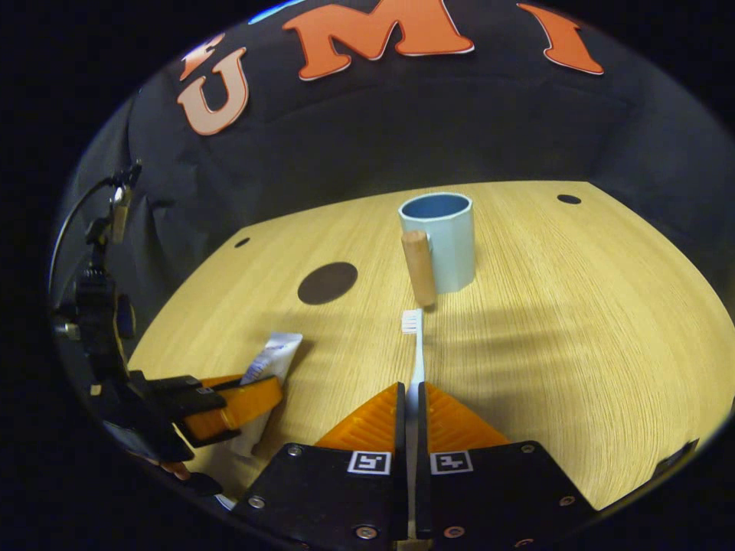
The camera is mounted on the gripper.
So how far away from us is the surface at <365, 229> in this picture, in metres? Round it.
Roughly 0.48 m from the viewpoint.

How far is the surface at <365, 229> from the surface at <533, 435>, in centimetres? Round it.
Looks like 45 cm.

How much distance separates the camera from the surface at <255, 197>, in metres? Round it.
I'd estimate 0.66 m.

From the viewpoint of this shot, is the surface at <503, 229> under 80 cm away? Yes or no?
Yes.

